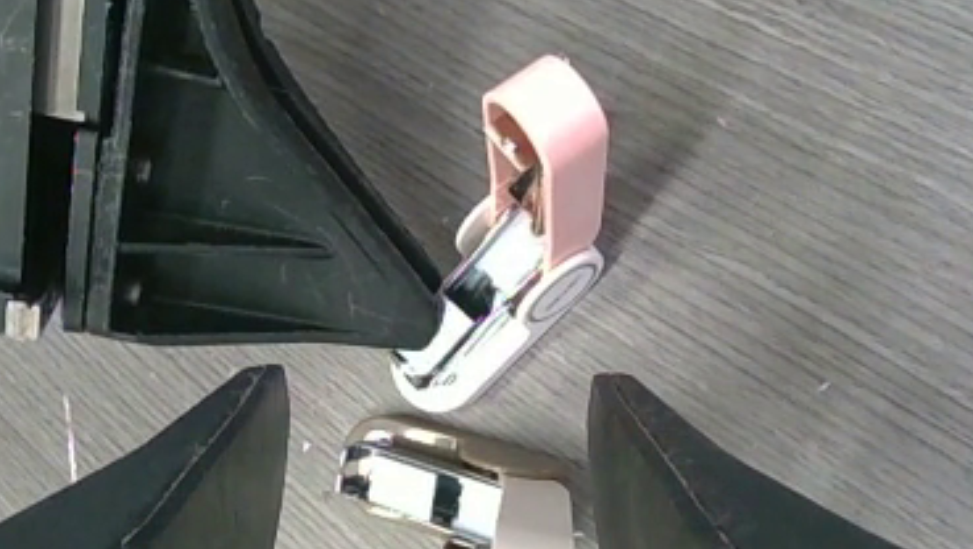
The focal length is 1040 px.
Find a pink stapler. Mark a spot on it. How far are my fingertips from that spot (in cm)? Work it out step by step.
Where the fingertips would meet: pixel (434, 395), depth ≈ 14.9 cm
Pink stapler: pixel (531, 265), depth ≈ 24.8 cm
Ahead = object depth - fingertip depth = 24.8 - 14.9 = 9.9 cm
Right of the fingertips ≈ 2.2 cm
Down from the fingertips ≈ -1.9 cm
Total distance = √(ahead² + right² + down²) = √(9.9² + 2.2² + (-1.9)²) = 10.3 cm
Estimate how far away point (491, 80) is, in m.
0.279
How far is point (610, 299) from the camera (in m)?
0.259
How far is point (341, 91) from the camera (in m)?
0.303
